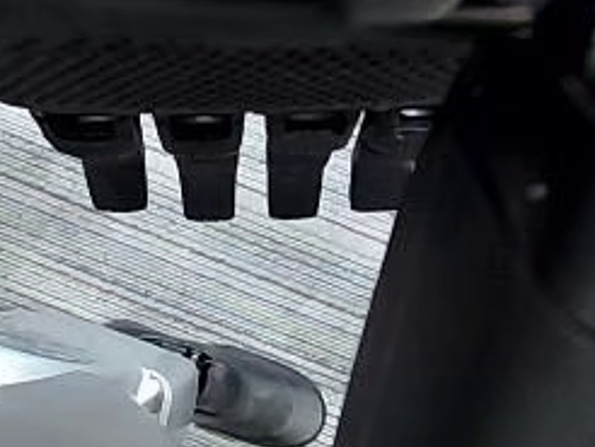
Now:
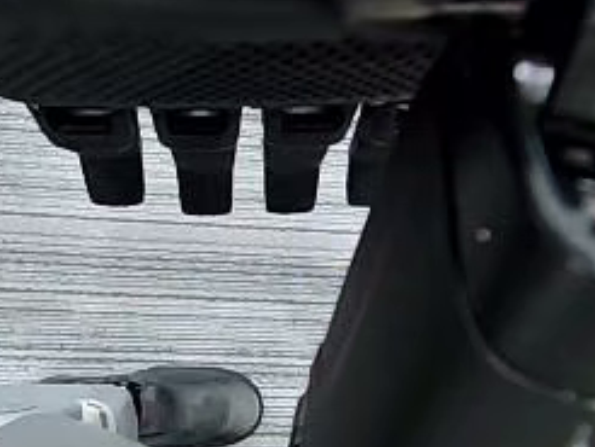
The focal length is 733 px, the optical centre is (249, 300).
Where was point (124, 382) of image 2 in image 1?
[195, 353]
